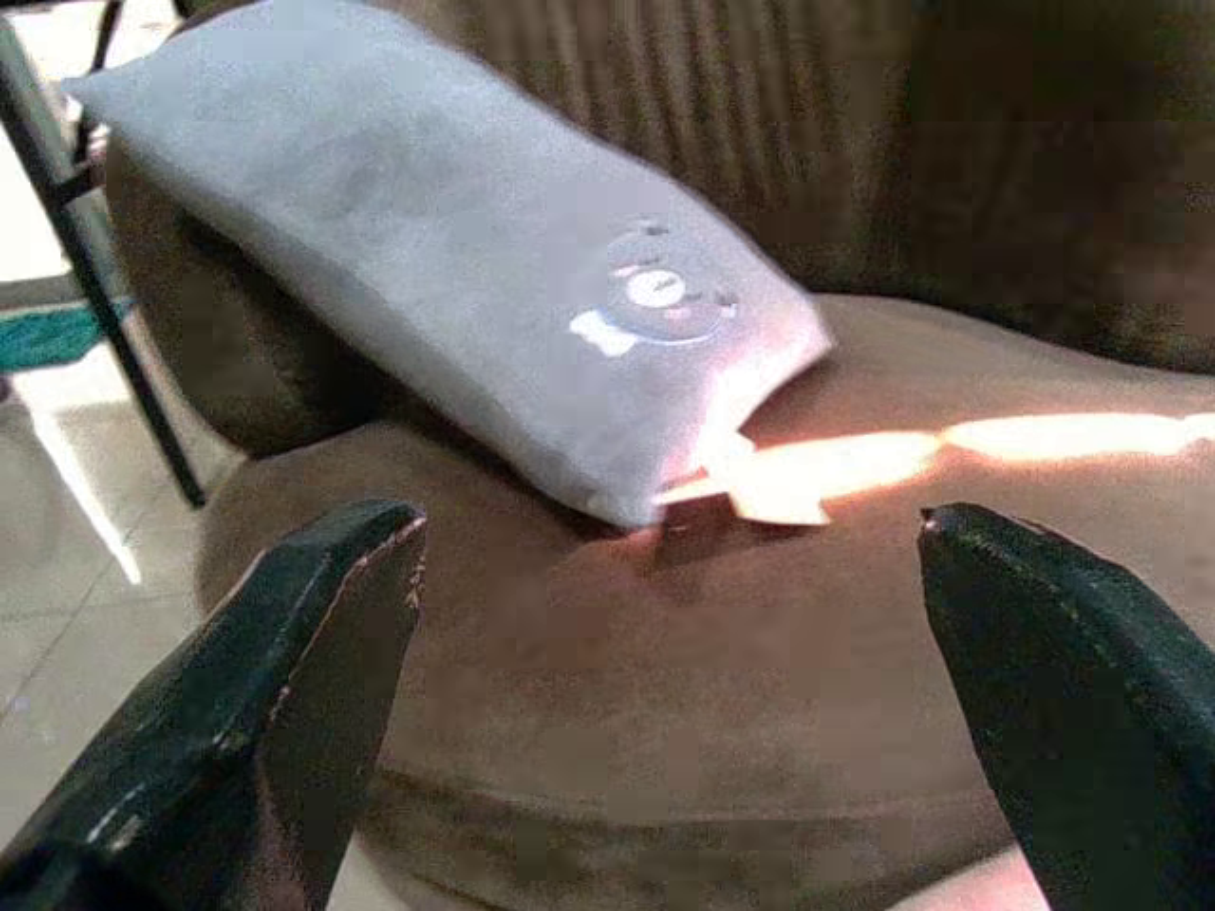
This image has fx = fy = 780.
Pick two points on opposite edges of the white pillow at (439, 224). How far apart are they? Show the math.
Actual size ≈ 18.4 cm
Opposite edges: (348, 343), (533, 102)
Apparent size = √((533 - 348)² + (343 - 102)²) = 304 px
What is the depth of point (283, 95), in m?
0.430
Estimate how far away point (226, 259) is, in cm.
50.9
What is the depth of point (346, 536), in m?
0.081
